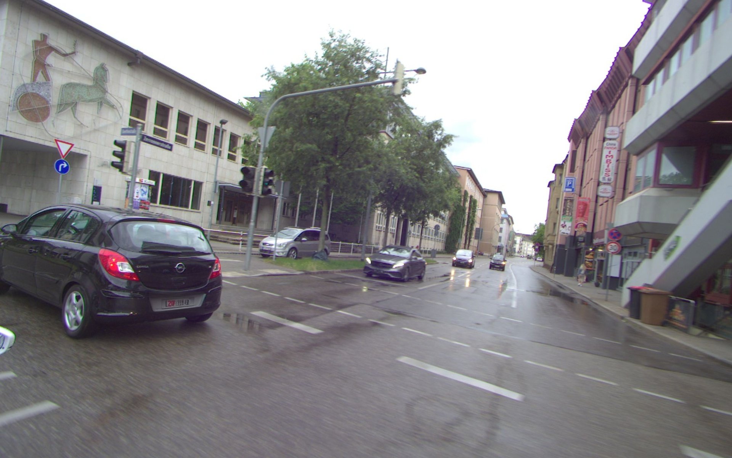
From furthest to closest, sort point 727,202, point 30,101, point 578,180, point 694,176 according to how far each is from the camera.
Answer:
point 578,180 → point 30,101 → point 694,176 → point 727,202

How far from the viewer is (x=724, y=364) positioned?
25.5 feet

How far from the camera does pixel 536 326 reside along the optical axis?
915 cm

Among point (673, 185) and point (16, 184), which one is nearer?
point (673, 185)

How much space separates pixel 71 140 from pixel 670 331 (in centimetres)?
2672

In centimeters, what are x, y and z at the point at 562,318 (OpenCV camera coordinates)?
(596, 231, 1152)

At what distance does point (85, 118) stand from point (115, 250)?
21.2 metres

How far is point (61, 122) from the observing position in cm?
1910

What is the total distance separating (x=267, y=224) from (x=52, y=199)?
16030 mm

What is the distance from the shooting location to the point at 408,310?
895 cm

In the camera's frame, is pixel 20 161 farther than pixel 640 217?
Yes

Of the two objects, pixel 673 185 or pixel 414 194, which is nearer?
pixel 673 185

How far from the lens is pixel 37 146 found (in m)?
18.6

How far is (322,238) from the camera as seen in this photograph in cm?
1646

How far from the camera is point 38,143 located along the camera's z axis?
18.3m

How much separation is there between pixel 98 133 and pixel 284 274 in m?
16.3

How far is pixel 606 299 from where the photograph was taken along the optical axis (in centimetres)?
1928

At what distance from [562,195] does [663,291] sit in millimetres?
38517

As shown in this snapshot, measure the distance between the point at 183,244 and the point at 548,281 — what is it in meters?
34.2

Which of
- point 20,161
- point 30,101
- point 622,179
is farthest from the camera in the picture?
point 622,179

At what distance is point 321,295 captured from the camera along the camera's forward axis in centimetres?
924

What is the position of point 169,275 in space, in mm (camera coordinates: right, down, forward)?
(-2228, 392, 4218)

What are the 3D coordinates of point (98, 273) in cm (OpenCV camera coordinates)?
(-283, 35, 395)
